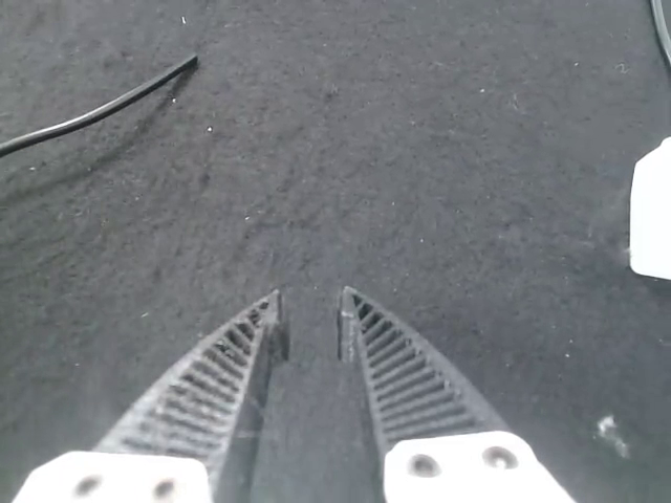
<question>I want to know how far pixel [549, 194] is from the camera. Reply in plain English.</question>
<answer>The distance from the camera to pixel [549, 194] is 19.1cm.</answer>
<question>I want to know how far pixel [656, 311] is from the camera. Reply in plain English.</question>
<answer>The distance from the camera to pixel [656, 311] is 17.5cm.</answer>
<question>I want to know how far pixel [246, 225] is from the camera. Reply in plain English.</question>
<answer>The distance from the camera to pixel [246, 225] is 18.9cm.</answer>
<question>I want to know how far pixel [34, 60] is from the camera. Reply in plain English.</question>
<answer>The distance from the camera to pixel [34, 60] is 21.7cm.</answer>
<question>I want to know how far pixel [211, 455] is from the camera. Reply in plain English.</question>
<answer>The distance from the camera to pixel [211, 455] is 8.1cm.</answer>
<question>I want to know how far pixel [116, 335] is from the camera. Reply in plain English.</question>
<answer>The distance from the camera to pixel [116, 335] is 17.6cm.</answer>
